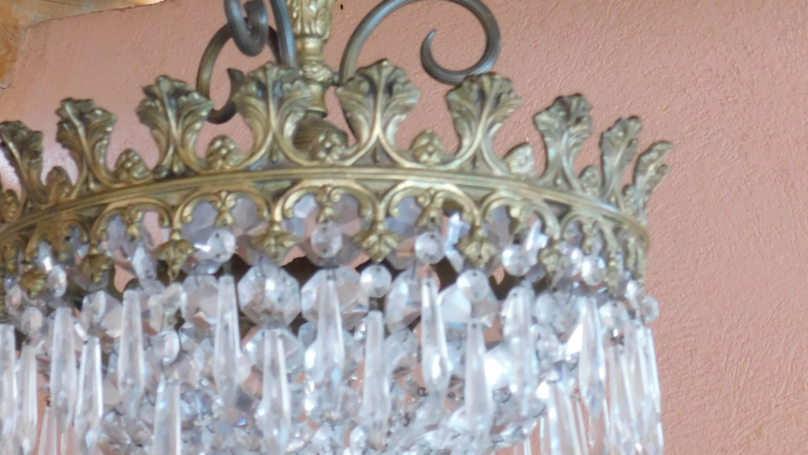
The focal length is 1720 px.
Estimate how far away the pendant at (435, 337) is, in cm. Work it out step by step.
Edge pixels: (433, 278), (436, 396)
True size ≈ 5.7 cm
Apparent size = √((436 - 433)² + (396 - 278)²) = 118 px
Depth = focal length × true size / apparent size = 1720 × 5.7 / 118 = 83.1 cm
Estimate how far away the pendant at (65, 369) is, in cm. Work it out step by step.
Edge pixels: (63, 306), (63, 432)
True size ≈ 6.1 cm
Apparent size = 432 - 306 = 126 px
Depth = focal length × true size / apparent size = 1720 × 6.1 / 126 = 83.3 cm
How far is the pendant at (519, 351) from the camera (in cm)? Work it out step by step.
Edge pixels: (517, 285), (524, 416)
True size ≈ 6.4 cm
Apparent size = √((524 - 517)² + (416 - 285)²) = 131 px
Depth = focal length × true size / apparent size = 1720 × 6.4 / 131 = 84.0 cm
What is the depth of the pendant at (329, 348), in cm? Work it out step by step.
Edge pixels: (334, 275), (326, 404)
True size ≈ 5.9 cm
Apparent size = √((334 - 326)² + (404 - 275)²) = 129 px
Depth = focal length × true size / apparent size = 1720 × 5.9 / 129 = 78.7 cm
